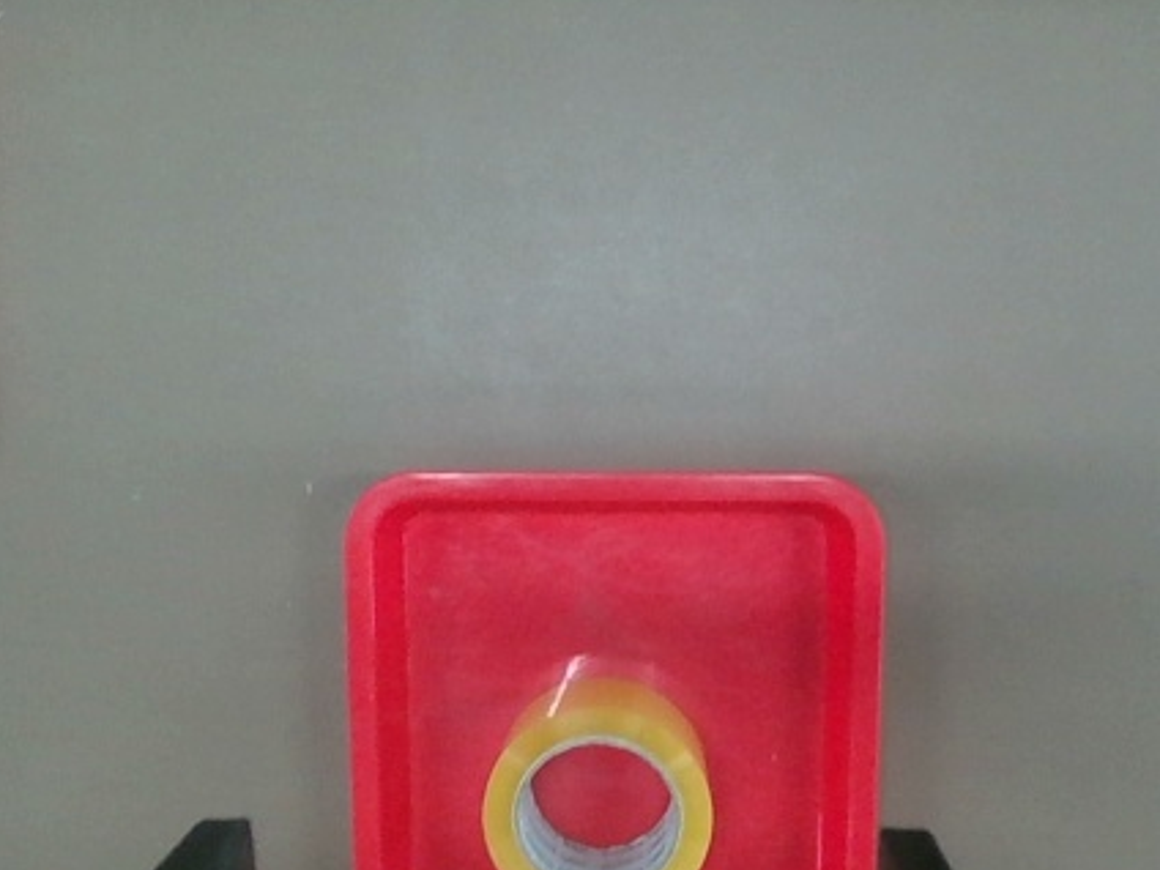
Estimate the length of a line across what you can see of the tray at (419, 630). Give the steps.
Actual size ≈ 26.6 cm
Opposite edges: (354, 790), (879, 790)
Size in pixels = 879 - 354 = 525 px
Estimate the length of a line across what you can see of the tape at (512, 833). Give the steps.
Actual size ≈ 11.1 cm
Opposite edges: (505, 750), (704, 859)
Size in pixels = √((704 - 505)² + (859 - 750)²) = 227 px
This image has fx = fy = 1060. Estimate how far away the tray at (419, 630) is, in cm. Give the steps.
Distance from the camera = focal length × actual size / size in pixels = 1060 × 26.6 / 525 = 53.7 cm
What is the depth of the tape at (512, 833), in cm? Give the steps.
Distance from the camera = focal length × actual size / size in pixels = 1060 × 11.1 / 227 = 51.8 cm
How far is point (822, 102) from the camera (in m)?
0.53
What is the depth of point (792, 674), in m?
0.55
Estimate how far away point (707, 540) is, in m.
0.55
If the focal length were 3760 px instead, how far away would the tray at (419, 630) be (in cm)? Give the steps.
Distance from the camera = focal length × actual size / size in pixels = 3760 × 26.6 / 525 = 190.5 cm
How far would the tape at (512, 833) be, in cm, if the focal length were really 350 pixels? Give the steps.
Distance from the camera = focal length × actual size / size in pixels = 350 × 11.1 / 227 = 17.1 cm
